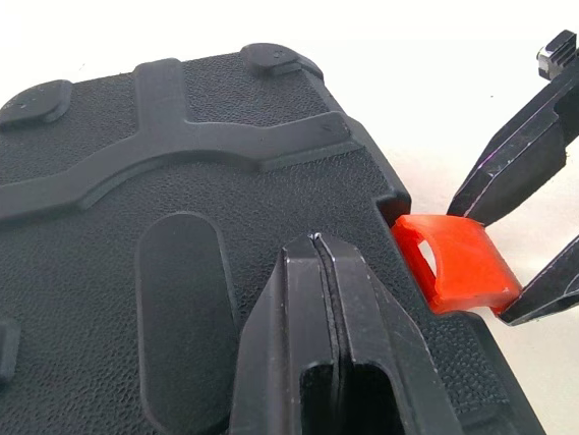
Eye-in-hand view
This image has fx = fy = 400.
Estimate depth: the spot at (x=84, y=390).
8.6 centimetres

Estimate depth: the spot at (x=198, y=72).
16.4 centimetres

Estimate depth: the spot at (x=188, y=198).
12.1 centimetres

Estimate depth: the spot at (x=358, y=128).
14.0 centimetres

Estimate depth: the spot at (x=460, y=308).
10.4 centimetres

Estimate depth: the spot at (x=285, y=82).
15.9 centimetres

